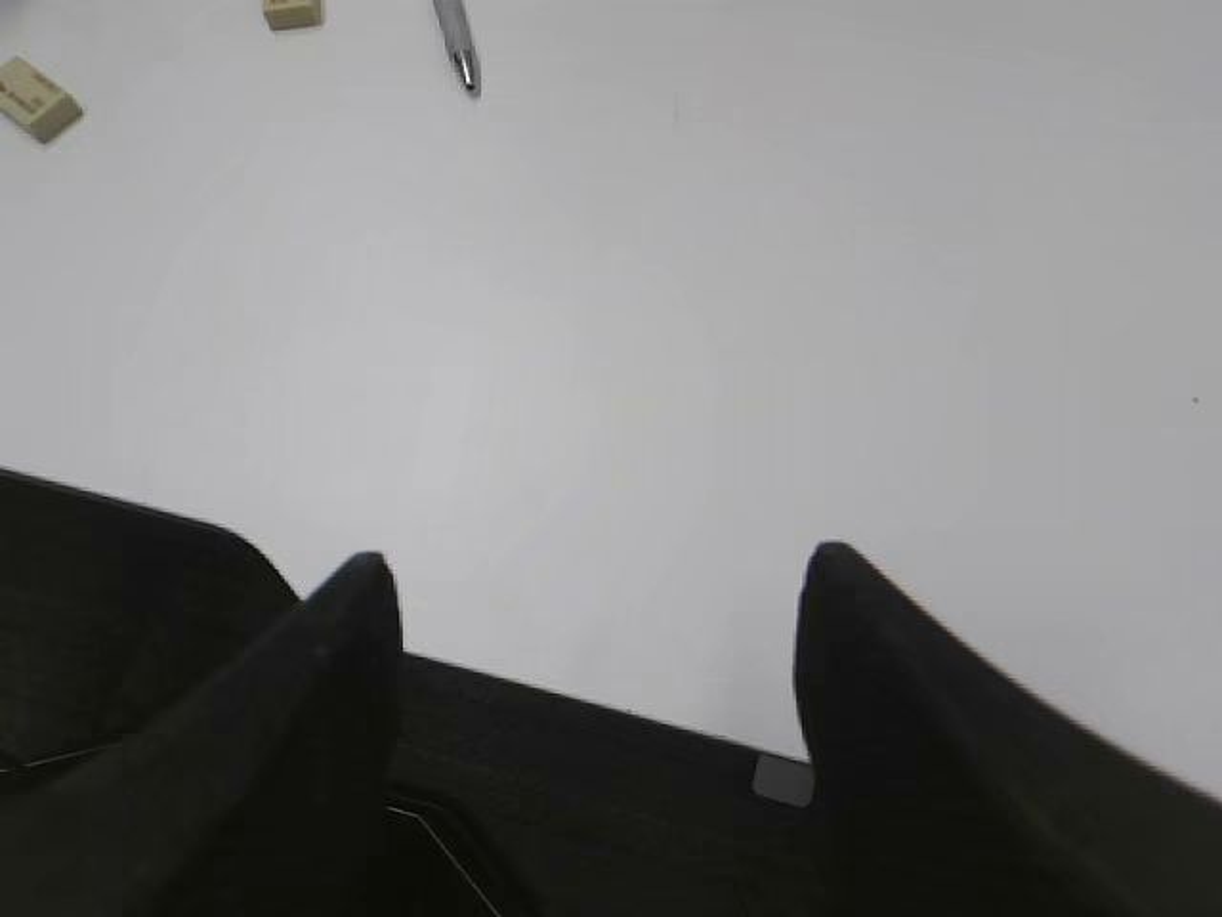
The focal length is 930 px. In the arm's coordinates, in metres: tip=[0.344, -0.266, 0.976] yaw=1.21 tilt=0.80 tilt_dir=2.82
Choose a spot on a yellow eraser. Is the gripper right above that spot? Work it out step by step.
Yellow eraser: pixel (35, 104)
Going straight down, the gripper lands at: (621, 718)
Gap right in the picture: about -0.226 m
Gap up in the picture: about 0.233 m
Picture right, in the arm's axes = (cos(yaw), sin(yaw)) = (cos(1.21), sin(1.21)) = (0.353, 0.936)
Picture up, in the arm's axes = (-sin(yaw), cos(yaw)) = (-0.936, 0.353)
Move = gap right * picture right + gap up * picture up = -0.226 * (0.353, 0.936) + 0.233 * (-0.936, 0.353) = (-0.298, -0.129) m
Target = tip + move = (0.344, -0.266) + (-0.298, -0.129) = (0.046, -0.395) m
Distance to move = sqrt((-0.298)^2 + (-0.129)^2) = 0.325 m
Lined up (within 0.02 m)? 0.325 >= 0.02, so no
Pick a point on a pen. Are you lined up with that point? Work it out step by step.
Pen: pixel (451, 33)
Going straight down, the gripper lands at: (621, 718)
Gap right in the picture: about -0.066 m
Gap up in the picture: about 0.271 m
Picture right, in the arm's axes = (cos(yaw), sin(yaw)) = (cos(1.21), sin(1.21)) = (0.353, 0.936)
Picture up, in the arm's axes = (-sin(yaw), cos(yaw)) = (-0.936, 0.353)
Move = gap right * picture right + gap up * picture up = -0.066 * (0.353, 0.936) + 0.271 * (-0.936, 0.353) = (-0.277, 0.034) m
Target = tip + move = (0.344, -0.266) + (-0.277, 0.034) = (0.067, -0.232) m
Distance to move = sqrt((-0.277)^2 + 0.034^2) = 0.279 m
Lined up (within 0.02 m)? 0.279 >= 0.02, so no
